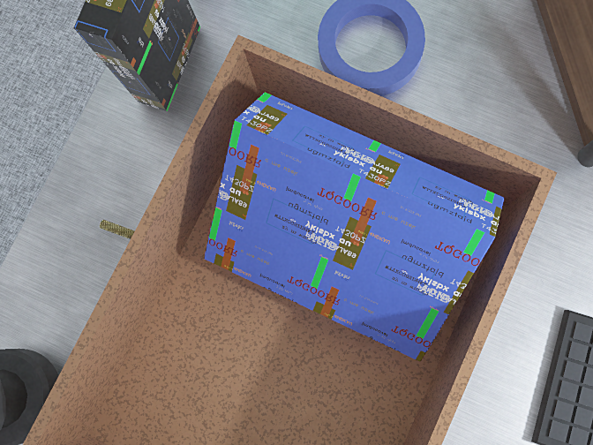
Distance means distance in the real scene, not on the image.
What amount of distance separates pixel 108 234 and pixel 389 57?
13.73 inches

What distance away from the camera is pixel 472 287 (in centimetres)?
62.7

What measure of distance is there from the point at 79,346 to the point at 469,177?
38.2 cm

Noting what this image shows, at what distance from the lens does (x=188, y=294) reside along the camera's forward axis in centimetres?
65.2

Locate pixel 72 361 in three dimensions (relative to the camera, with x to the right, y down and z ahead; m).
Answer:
(-0.182, 0.113, 0.531)

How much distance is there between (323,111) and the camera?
0.631m

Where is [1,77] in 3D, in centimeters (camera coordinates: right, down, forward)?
(-65.4, -32.2, 145.4)

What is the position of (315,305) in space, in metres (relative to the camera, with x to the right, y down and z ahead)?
(0.018, 0.076, 0.594)

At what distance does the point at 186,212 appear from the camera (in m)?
0.621

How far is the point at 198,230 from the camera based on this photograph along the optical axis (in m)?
0.663

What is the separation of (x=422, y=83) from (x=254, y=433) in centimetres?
39.5

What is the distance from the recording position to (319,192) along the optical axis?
0.524 m

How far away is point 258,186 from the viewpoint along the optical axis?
1.786ft

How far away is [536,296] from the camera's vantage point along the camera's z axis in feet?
2.066

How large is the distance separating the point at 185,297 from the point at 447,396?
28.1cm

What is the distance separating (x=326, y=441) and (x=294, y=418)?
1.45 inches

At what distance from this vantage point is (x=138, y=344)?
647 millimetres
